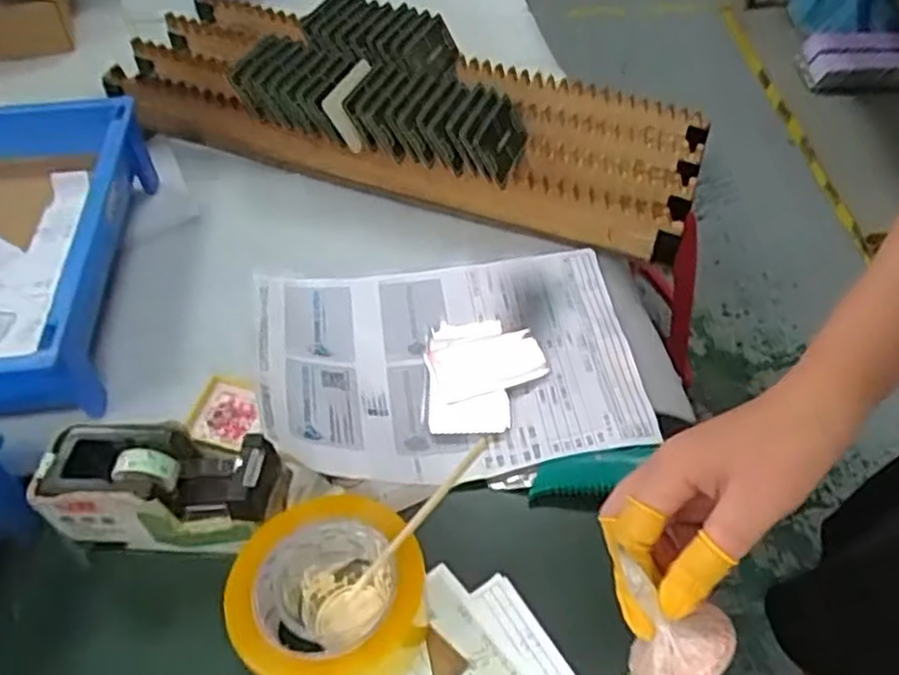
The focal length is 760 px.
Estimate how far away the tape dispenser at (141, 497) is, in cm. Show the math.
Opposite edges: (29, 481), (287, 492)
Actual size ≈ 16.5 cm
Apparent size = √((287 − 29)² + (492 − 481)²) = 258 px
Depth = focal length × actual size / apparent size = 760 × 16.5 / 258 = 48.6 cm
